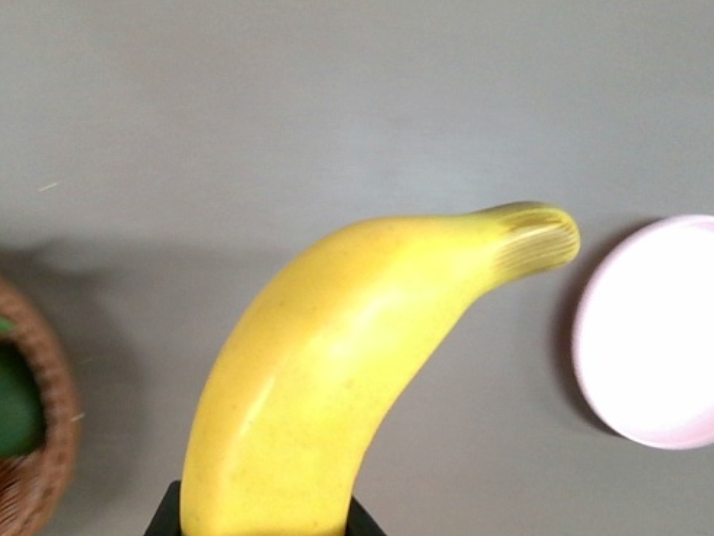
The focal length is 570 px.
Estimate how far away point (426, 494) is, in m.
0.487
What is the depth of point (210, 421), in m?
0.120
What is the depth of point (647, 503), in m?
0.513
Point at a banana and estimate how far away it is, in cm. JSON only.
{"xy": [327, 375], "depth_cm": 11.4}
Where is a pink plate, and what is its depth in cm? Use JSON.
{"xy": [673, 334], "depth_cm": 47.9}
